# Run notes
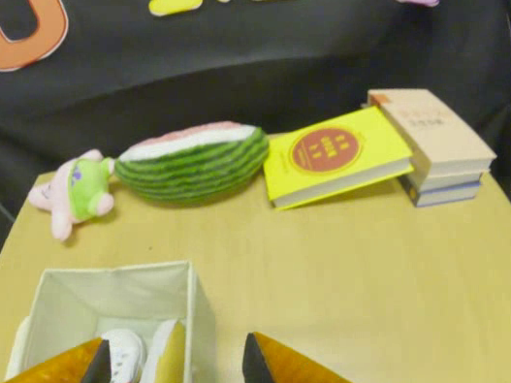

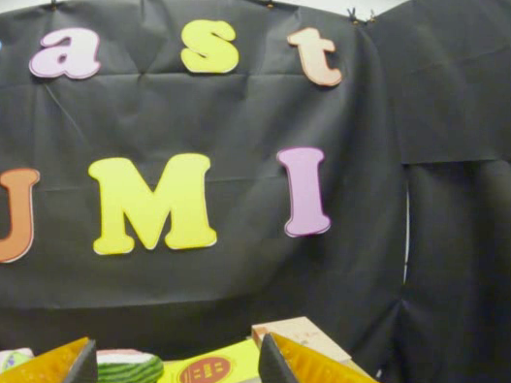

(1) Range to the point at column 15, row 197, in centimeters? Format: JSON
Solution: {"answer_cm": 65.6}
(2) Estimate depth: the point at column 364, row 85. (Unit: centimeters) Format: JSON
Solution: {"answer_cm": 101.2}
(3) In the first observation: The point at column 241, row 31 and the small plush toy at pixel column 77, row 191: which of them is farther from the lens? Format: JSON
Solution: {"answer": "point at column 241, row 31"}
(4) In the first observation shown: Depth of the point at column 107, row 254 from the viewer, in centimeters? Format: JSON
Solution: {"answer_cm": 34.7}
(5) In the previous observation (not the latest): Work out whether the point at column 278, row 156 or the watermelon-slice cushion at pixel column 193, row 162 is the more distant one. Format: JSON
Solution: {"answer": "point at column 278, row 156"}
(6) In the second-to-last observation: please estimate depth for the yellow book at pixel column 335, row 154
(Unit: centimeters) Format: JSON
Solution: {"answer_cm": 38.5}
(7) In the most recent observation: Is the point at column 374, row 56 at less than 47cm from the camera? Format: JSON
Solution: {"answer": false}
